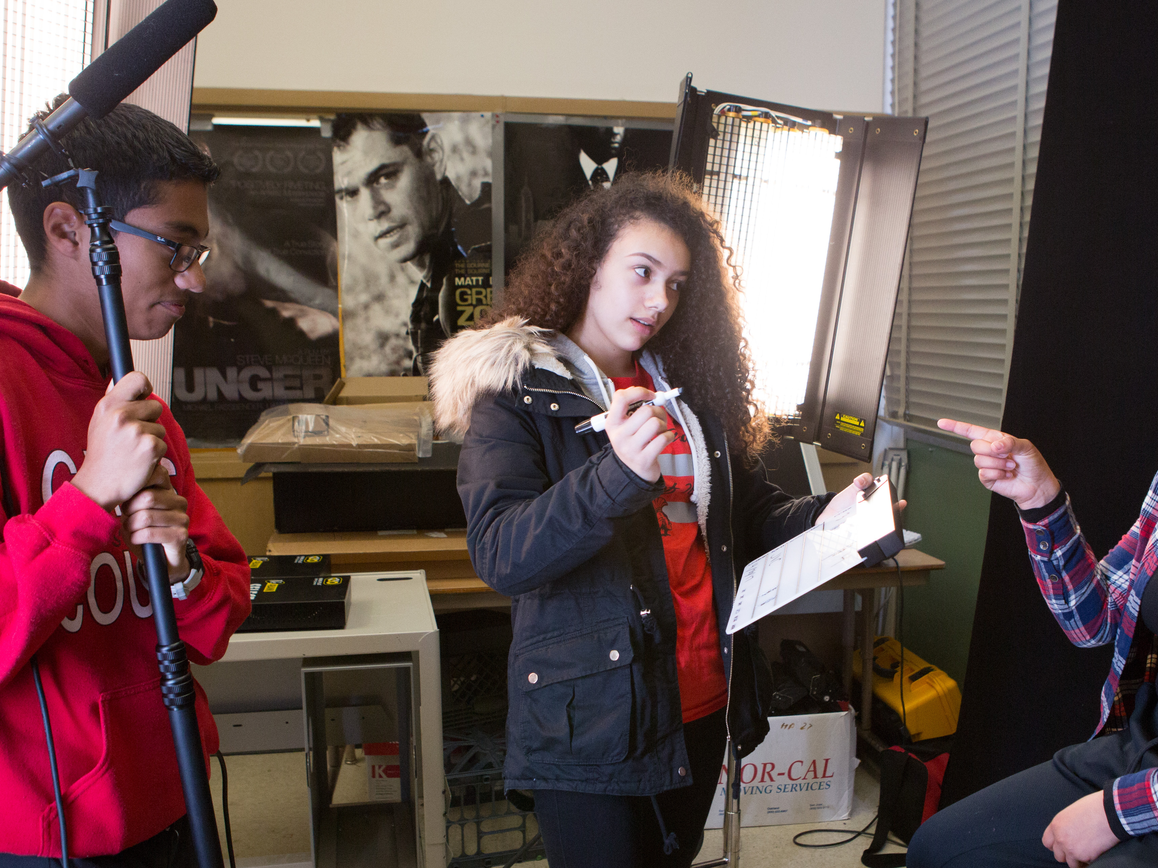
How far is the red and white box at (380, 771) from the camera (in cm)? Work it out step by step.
Edges: (381, 742), (385, 801)
Actual size ≈ 14.9 cm
Size in the image = √((385 − 381)² + (801 − 742)²) = 59 px
Focal length ≈ 930 px
Depth = focal length × actual size / size in the image = 930 × 14.9 / 59 = 234.9 cm
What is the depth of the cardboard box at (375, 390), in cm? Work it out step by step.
Edges: (327, 394), (428, 390)
Actual size ≈ 30.7 cm
Size in the image = √((428 − 327)² + (394 − 390)²) = 101 px
Depth = focal length × actual size / size in the image = 930 × 30.7 / 101 = 282.7 cm
